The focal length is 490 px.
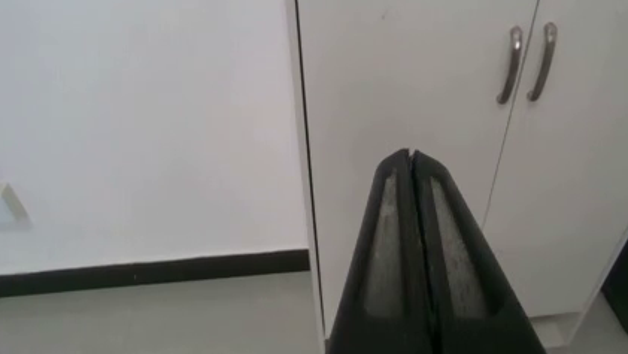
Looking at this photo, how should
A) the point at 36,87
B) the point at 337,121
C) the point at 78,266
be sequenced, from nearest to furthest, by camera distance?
1. the point at 337,121
2. the point at 36,87
3. the point at 78,266

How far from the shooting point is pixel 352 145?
1.839 feet

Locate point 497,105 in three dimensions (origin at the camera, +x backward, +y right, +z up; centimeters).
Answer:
(-55.0, 21.3, 8.4)

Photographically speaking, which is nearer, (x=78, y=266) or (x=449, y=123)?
(x=449, y=123)

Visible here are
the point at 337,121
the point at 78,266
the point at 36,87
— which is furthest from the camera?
the point at 78,266

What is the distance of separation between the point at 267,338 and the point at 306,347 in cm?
8.4

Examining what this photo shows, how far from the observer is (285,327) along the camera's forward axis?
3.414 ft

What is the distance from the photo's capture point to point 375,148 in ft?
1.86

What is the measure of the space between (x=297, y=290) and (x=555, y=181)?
2.086 feet

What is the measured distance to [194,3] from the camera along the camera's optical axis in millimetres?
737

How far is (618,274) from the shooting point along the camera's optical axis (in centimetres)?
96.7

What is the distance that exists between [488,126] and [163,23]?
495mm

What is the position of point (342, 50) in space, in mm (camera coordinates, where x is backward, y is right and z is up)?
(-481, 29, 124)

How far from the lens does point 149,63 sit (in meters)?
0.79

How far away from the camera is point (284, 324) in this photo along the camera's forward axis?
1043 millimetres

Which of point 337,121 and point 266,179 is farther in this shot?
point 266,179

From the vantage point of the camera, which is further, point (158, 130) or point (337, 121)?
point (158, 130)

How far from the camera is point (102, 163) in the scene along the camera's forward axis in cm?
91.5

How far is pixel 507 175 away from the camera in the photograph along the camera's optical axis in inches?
24.69

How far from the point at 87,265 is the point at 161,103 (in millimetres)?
452

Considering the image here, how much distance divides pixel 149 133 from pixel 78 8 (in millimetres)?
224

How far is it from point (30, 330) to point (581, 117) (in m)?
1.11

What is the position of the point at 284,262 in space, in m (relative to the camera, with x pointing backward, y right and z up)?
(-1.119, -0.065, -0.192)
